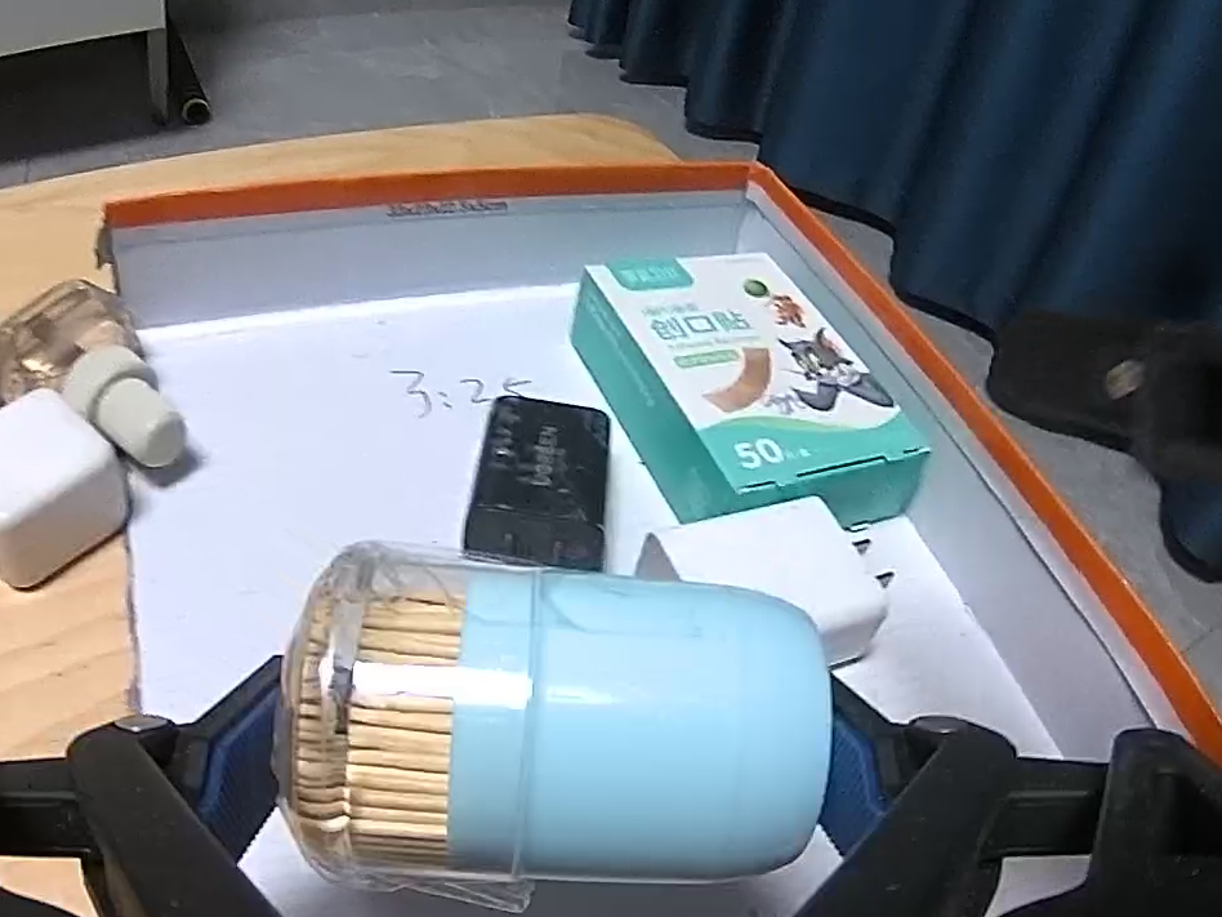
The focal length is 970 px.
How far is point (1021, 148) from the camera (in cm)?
88.9
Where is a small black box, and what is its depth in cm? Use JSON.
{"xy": [540, 477], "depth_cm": 23.4}
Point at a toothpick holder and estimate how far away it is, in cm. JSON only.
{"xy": [561, 722], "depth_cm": 11.0}
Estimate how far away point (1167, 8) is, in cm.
65.8
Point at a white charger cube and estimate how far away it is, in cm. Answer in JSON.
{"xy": [32, 490], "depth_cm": 20.6}
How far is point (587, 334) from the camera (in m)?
0.29
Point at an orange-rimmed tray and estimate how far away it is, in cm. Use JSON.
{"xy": [1034, 547], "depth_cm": 22.4}
